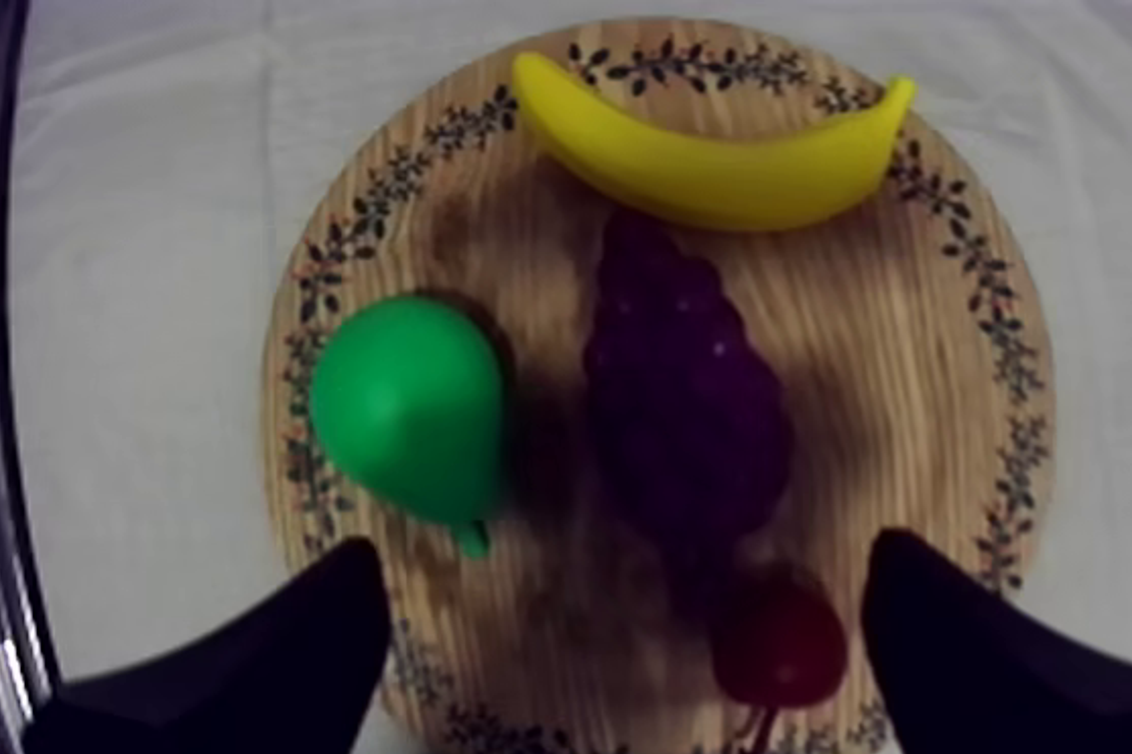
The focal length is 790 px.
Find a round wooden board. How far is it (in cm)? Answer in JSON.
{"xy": [988, 285], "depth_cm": 28.5}
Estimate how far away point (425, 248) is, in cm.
27.6
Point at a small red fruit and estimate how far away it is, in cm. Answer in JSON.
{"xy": [781, 639], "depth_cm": 24.5}
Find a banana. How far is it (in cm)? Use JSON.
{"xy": [716, 151], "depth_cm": 25.6}
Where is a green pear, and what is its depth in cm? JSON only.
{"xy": [409, 407], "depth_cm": 22.4}
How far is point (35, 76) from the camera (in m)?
0.268
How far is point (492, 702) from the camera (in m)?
0.270
